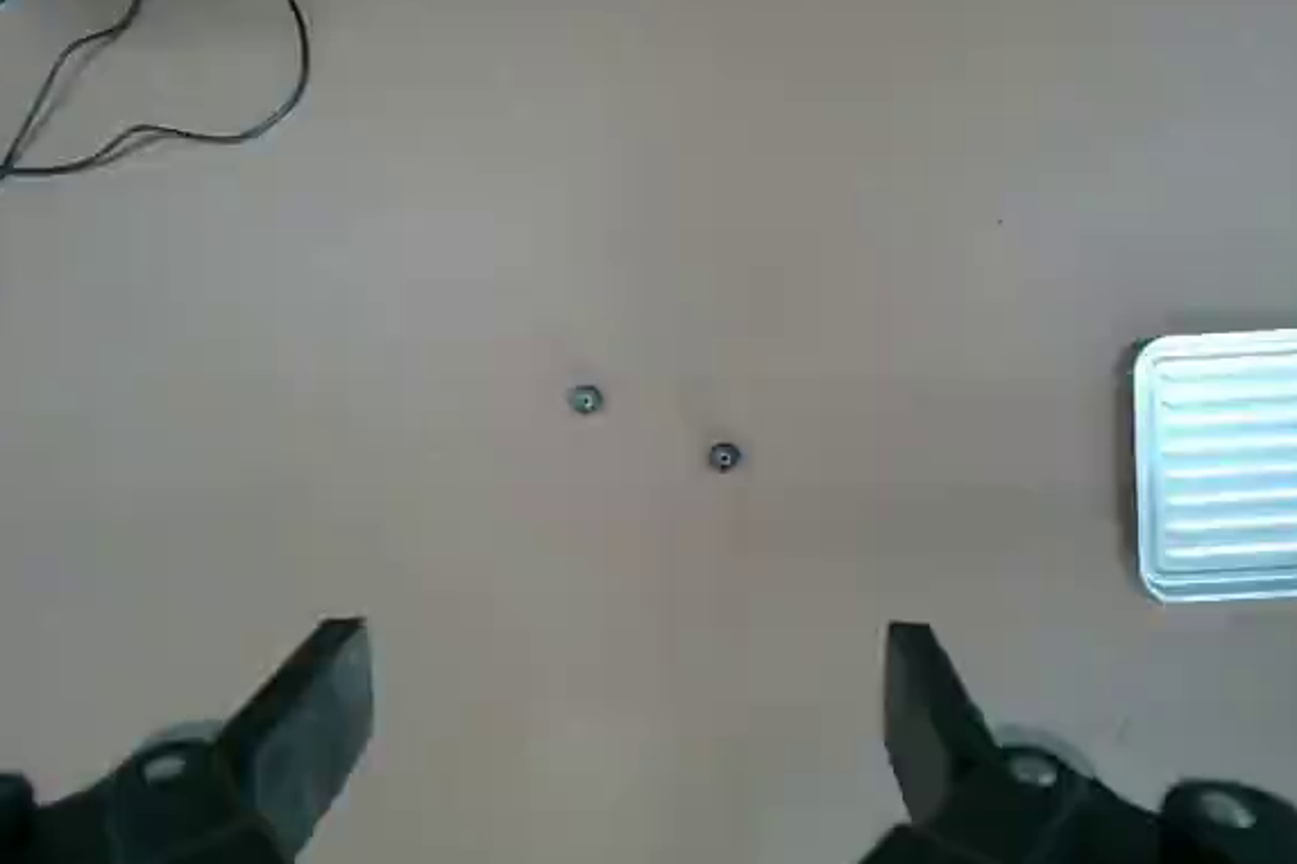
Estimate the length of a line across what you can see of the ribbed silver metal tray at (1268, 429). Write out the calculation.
Physical size: about 19.8 cm
Edge pixels: (1265, 332), (1275, 595)
Apparent size = sqrt((1275 - 1265)^2 + (595 - 332)^2) = 263 px
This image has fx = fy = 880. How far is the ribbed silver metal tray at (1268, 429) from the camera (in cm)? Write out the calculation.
Distance = focal length * physical size / apparent size = 880 * 19.8 / 263 = 66.3 cm
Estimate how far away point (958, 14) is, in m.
0.644
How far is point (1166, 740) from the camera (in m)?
0.664
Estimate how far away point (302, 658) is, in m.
0.123
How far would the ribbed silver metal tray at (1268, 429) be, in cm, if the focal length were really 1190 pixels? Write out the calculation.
Distance = focal length * physical size / apparent size = 1190 * 19.8 / 263 = 89.6 cm
